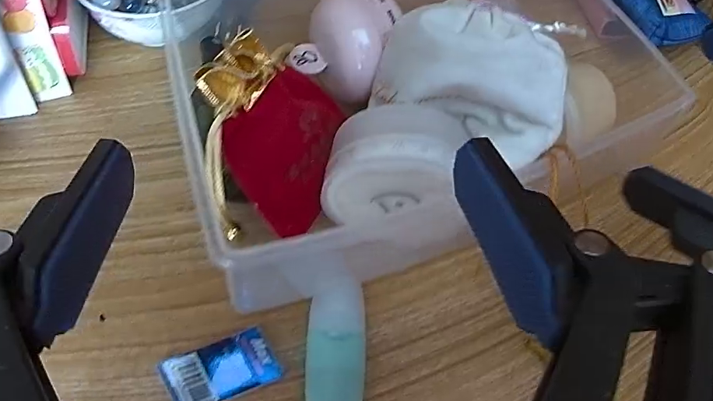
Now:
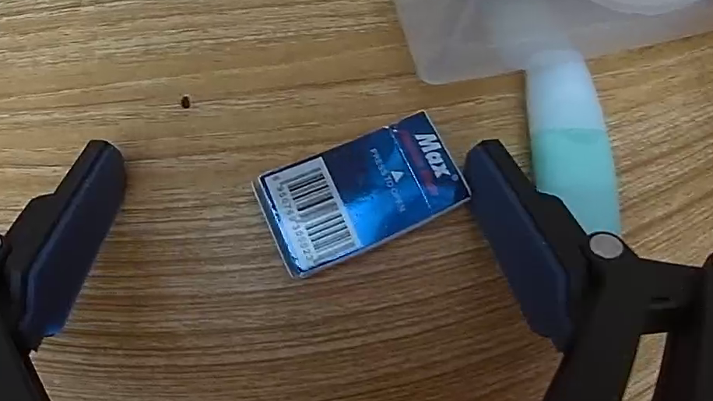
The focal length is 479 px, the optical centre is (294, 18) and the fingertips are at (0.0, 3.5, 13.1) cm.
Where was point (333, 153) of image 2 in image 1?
[202, 350]
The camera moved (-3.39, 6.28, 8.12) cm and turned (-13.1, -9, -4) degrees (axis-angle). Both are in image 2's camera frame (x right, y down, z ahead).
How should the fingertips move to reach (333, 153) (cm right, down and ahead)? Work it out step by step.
Same point in image 1: (202, 350)
Lens distortion: too large to triangulate
Depth: about 11.4 cm
Right of the camera = (x - centre x) * depth / focal length = (333 - 294) * 11.4 / 479 = 0.9 cm
Down from the camera = (y - centre y) * depth / focal length = (153 - 18) * 11.4 / 479 = 3.2 cm
Offset = (right, down, depth) - fingertips = (0.9, 3.2, 11.4) - (0.0, 3.5, 13.1) = (0.9, -0.3, -1.7) cm
Between the fingers? yes
